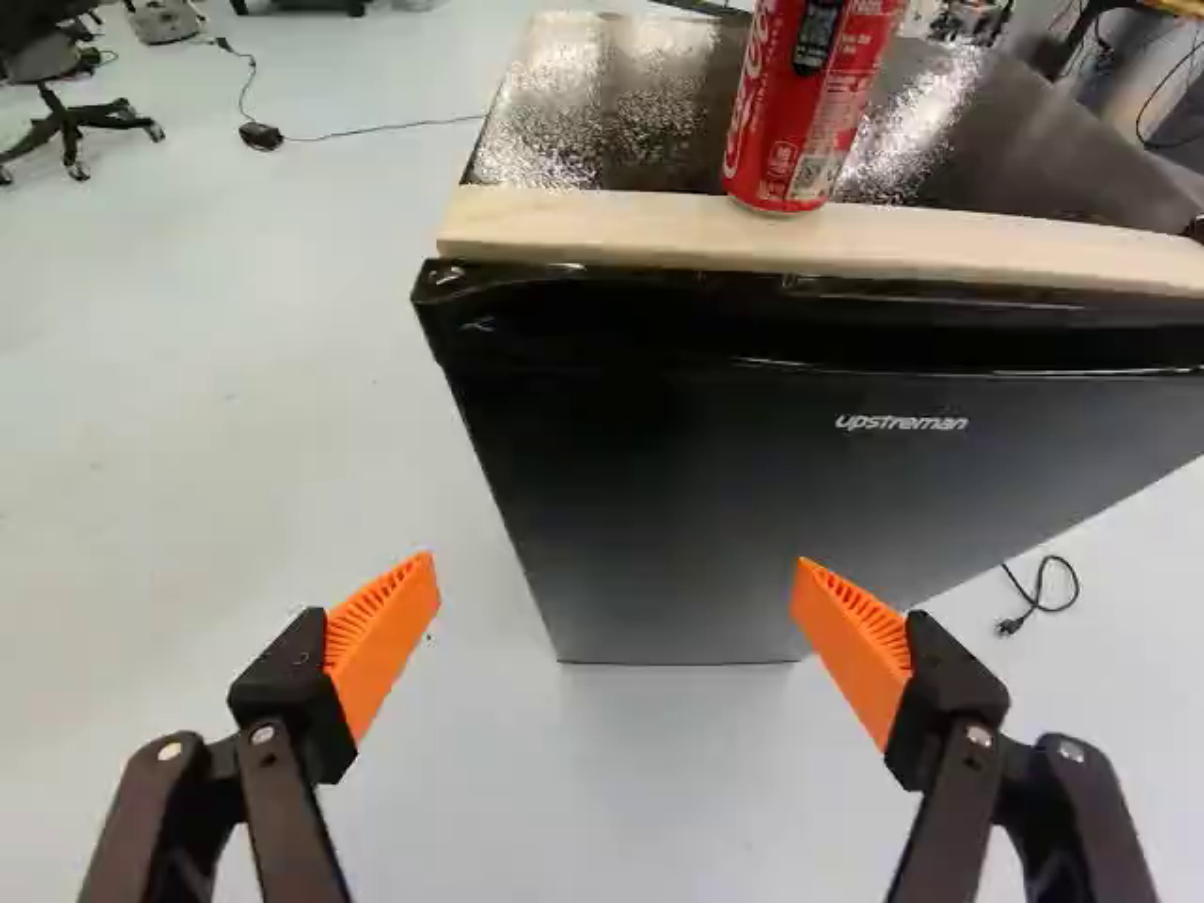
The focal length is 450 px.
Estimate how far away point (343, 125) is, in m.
1.987
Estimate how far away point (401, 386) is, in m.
1.159
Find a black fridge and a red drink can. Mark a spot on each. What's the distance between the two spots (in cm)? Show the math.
Black fridge: at (659, 490), depth ≈ 31.2 cm
Red drink can: at (811, 111), depth ≈ 18.4 cm
Offset in the image plane ≈ 16.9 cm
Depth offset = 31.2 - 18.4 = 12.8 cm
Straight-line distance = √(offset in the image plane² + depth offset²) = √(16.9² + 12.8²) = 21.2 cm
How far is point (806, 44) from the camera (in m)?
0.169
